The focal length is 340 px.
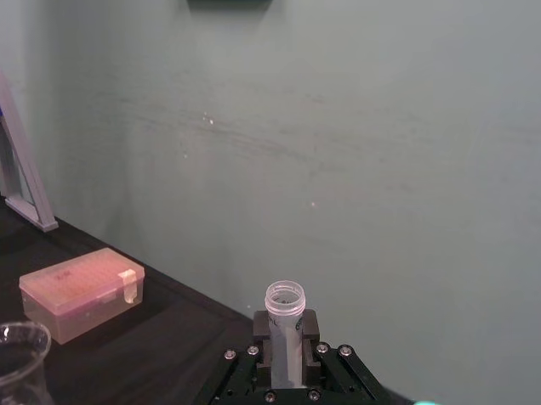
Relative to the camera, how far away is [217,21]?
780mm

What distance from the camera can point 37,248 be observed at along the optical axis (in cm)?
54.4

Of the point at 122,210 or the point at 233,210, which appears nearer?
the point at 233,210

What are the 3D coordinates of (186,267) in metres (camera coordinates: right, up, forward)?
(-0.258, -0.199, 1.030)

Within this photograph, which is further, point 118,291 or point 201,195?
point 201,195

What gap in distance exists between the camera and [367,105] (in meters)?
0.661

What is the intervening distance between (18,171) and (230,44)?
51.7 centimetres

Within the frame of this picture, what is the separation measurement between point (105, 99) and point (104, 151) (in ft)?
0.546

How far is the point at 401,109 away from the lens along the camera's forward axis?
2.070 feet

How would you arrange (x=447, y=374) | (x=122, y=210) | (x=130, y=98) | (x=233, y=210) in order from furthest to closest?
1. (x=122, y=210)
2. (x=130, y=98)
3. (x=233, y=210)
4. (x=447, y=374)

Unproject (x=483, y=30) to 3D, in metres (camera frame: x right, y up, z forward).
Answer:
(0.348, 0.283, 0.544)

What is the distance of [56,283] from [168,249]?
66.6cm

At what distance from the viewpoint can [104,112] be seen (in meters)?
1.040

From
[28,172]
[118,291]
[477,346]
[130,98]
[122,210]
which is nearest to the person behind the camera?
[118,291]

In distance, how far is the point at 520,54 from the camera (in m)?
0.527

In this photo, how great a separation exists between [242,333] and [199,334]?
2.11 inches

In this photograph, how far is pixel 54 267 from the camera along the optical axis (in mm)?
413

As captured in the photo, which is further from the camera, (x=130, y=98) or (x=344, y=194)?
(x=130, y=98)

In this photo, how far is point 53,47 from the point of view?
108.7 cm

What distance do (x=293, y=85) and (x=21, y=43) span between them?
3.496 ft

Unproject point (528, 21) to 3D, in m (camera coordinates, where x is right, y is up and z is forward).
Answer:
(0.398, 0.280, 0.515)

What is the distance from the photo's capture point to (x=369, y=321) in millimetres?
772

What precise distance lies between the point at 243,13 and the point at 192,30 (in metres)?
0.150
